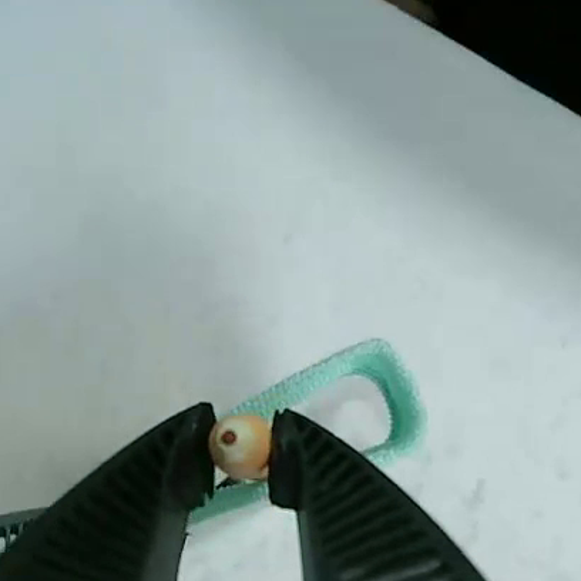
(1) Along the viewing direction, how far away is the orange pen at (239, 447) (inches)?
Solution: 5.1
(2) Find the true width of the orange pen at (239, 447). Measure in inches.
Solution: 0.5
